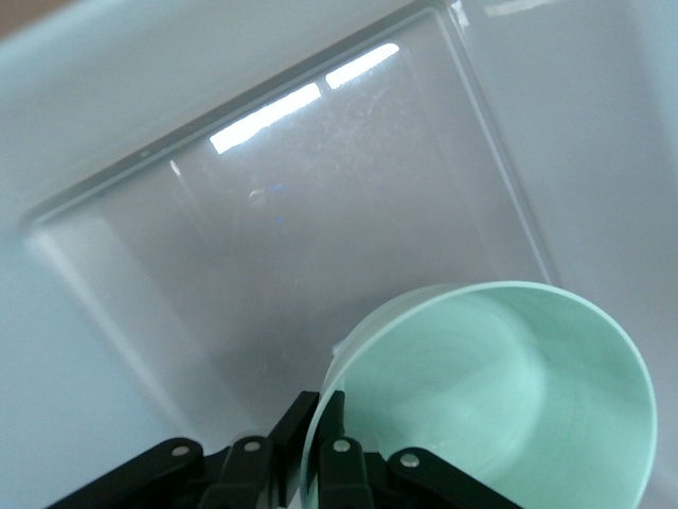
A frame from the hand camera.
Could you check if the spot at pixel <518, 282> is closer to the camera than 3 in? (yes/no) no
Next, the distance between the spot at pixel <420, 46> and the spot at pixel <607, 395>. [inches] 6.4 in
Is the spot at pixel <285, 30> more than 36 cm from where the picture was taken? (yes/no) no
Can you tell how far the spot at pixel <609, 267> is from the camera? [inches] 8.7 in
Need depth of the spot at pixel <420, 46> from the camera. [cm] 18.3 cm
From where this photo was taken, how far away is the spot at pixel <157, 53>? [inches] 6.8 in
